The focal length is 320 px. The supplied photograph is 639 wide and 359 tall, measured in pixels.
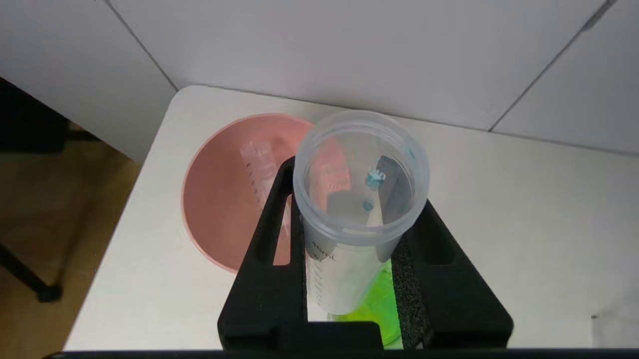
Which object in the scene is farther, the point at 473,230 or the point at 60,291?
the point at 60,291

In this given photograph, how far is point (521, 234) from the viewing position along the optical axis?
32.8 centimetres

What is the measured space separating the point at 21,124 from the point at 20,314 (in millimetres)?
739

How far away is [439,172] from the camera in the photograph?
1.167 ft

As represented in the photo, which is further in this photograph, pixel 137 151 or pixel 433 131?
pixel 137 151

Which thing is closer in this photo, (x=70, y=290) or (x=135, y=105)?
(x=135, y=105)

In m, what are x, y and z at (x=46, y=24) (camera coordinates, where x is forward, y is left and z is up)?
(0.351, 0.296, 0.168)

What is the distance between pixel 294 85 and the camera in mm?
369

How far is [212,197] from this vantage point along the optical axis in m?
0.32

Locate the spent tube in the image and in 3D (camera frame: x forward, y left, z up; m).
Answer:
[259, 165], at (0.315, 0.056, 0.011)

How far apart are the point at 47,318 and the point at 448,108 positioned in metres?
1.39

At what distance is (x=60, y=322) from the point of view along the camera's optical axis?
106.5 centimetres

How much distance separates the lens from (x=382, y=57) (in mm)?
293

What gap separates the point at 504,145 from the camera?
0.36 m

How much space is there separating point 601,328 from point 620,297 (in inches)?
1.48

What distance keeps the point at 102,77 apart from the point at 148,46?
6.12 inches

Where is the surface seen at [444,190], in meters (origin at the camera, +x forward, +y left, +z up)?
(0.348, -0.138, -0.015)

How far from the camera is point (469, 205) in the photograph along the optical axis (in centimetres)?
34.1
